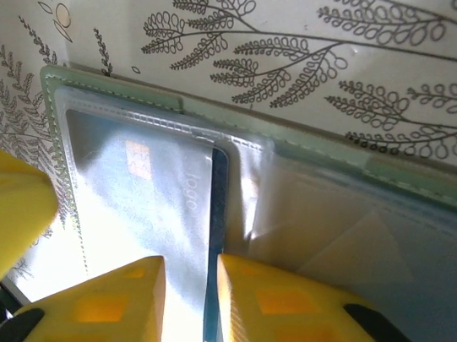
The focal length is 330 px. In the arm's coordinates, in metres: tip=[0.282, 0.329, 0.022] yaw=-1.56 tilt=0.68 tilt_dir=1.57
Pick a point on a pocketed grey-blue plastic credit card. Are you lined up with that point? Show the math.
Pocketed grey-blue plastic credit card: pixel (144, 187)
Spot straight below the gripper: (207, 257)
Gap right in the image ≈ -0.024 m
Gap up in the image ≈ 0.016 m
Image right, in the arm's axes = (cos(yaw), sin(yaw)) = (cos(-1.56), sin(-1.56)) = (0.011, -1.000)
Image up, in the arm's axes = (-sin(yaw), cos(yaw)) = (1.000, 0.011)
Move = gap right × image right + gap up × image up = -0.024 × (0.011, -1.000) + 0.016 × (1.000, 0.011) = (0.016, 0.024) m
New position = tip + move = (0.282, 0.329) + (0.016, 0.024) = (0.298, 0.353) m
Distance to move = √(0.016² + 0.024²) = 0.029 m
Lined up (within 0.02 m)? 0.029 ≥ 0.02, so no
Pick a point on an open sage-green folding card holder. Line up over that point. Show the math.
Open sage-green folding card holder: pixel (51, 86)
Spot straight below the gripper: (207, 257)
Gap right in the image ≈ -0.072 m
Gap up in the image ≈ 0.041 m
Image right, in the arm's axes = (cos(yaw), sin(yaw)) = (cos(-1.56), sin(-1.56)) = (0.011, -1.000)
Image up, in the arm's axes = (-sin(yaw), cos(yaw)) = (1.000, 0.011)
Move = gap right × image right + gap up × image up = -0.072 × (0.011, -1.000) + 0.041 × (1.000, 0.011) = (0.040, 0.072) m
New position = tip + move = (0.282, 0.329) + (0.040, 0.072) = (0.322, 0.401) m
Distance to move = √(0.040² + 0.072²) = 0.082 m
Lined up already (within 0.02 m)? 0.082 ≥ 0.02, so no
